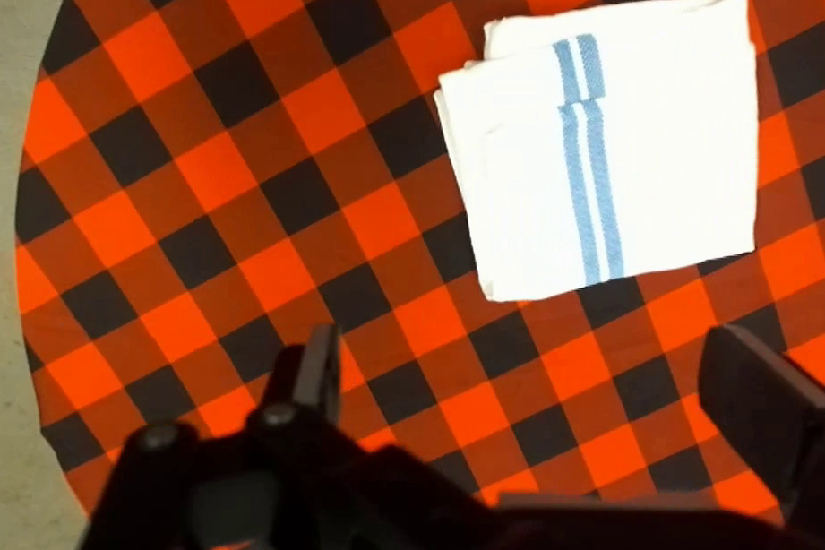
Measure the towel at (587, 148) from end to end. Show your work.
Physical size ≈ 17.6 cm
Edges: (454, 169), (757, 122)
Size in pixels = sqrt((757 - 454)^2 + (169 - 122)^2) = 307 px
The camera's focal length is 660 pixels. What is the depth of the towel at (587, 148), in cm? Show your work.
Distance from the camera = focal length * physical size / size in pixels = 660 * 17.6 / 307 = 37.8 cm
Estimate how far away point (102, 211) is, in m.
0.438
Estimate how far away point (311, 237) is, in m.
0.442
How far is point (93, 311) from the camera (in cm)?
46.1
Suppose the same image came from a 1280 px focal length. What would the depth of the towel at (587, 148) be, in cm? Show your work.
Distance from the camera = focal length * physical size / size in pixels = 1280 * 17.6 / 307 = 73.4 cm
